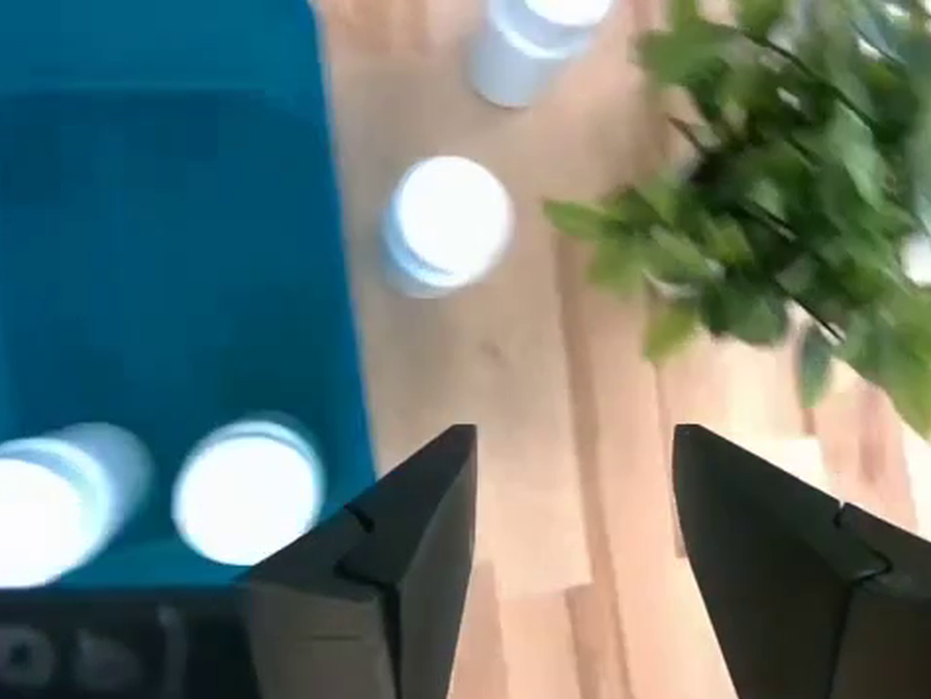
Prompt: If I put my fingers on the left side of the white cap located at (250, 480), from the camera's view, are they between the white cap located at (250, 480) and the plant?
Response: No.

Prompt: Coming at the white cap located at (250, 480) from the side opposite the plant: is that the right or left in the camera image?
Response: Left.

